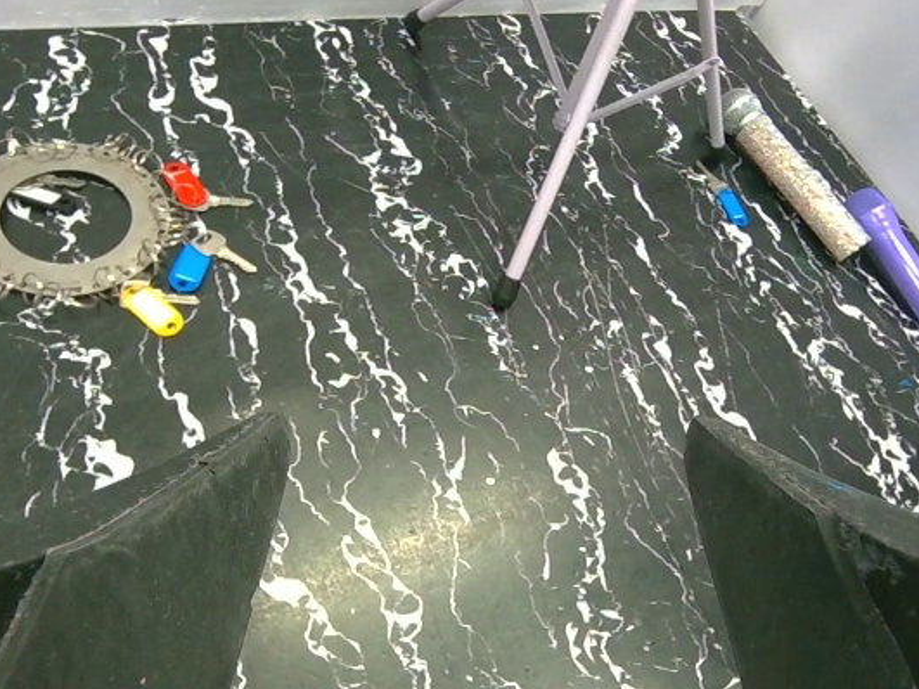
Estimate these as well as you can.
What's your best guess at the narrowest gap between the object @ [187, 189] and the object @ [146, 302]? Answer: 8.1 centimetres
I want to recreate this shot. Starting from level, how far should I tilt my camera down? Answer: 57°
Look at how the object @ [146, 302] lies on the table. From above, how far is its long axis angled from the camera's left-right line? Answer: 37°
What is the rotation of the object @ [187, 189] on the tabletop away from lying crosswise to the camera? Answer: 52°
